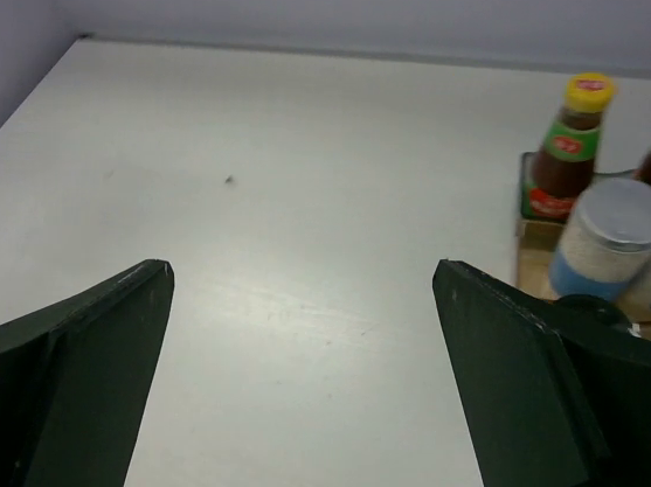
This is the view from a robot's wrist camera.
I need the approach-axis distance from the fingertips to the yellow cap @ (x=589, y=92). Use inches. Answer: 7.7in
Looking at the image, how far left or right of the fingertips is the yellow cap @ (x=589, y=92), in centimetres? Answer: 20.6cm to the right
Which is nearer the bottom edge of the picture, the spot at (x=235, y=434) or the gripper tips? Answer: the spot at (x=235, y=434)
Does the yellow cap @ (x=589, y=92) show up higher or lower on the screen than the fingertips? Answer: higher
